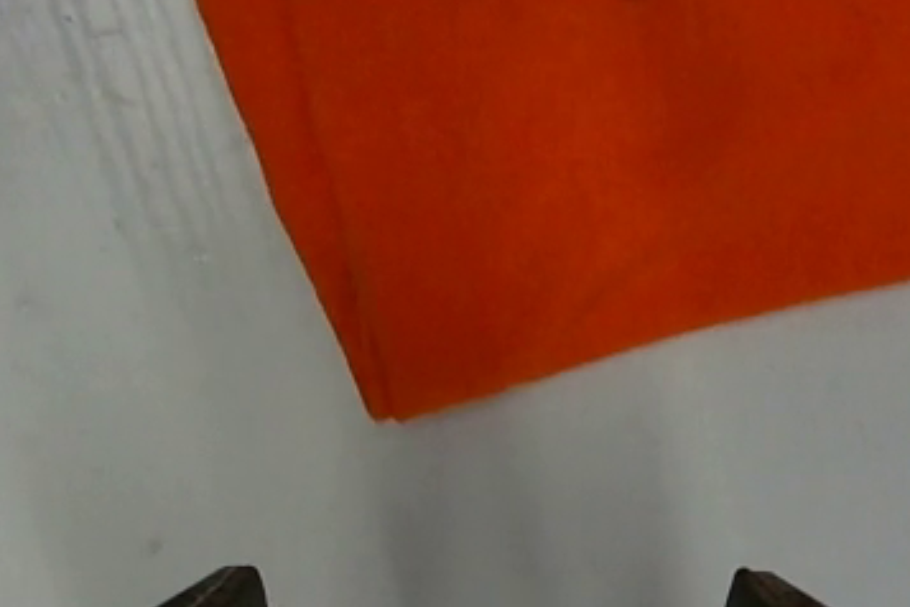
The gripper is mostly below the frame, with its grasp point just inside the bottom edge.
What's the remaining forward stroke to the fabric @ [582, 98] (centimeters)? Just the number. 8.0
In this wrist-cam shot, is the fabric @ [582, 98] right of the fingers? yes
